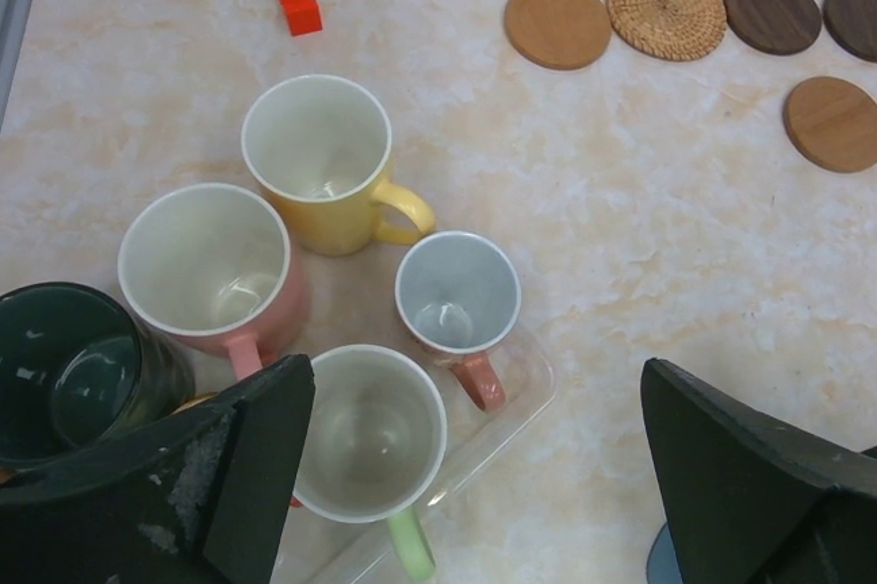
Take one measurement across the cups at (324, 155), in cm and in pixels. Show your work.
Physical size ≈ 11.1 cm
Endpoints: (289, 80), (366, 245)
Apparent size = √((366 - 289)² + (245 - 80)²) = 182 px
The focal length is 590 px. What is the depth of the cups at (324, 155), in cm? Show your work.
Depth = focal length · physical size / apparent size = 590 · 11.1 / 182 = 36.0 cm
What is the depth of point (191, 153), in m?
0.416
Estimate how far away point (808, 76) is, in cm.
50.2
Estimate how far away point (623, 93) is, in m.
0.474
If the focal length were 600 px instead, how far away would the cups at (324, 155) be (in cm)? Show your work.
Depth = focal length · physical size / apparent size = 600 · 11.1 / 182 = 36.6 cm
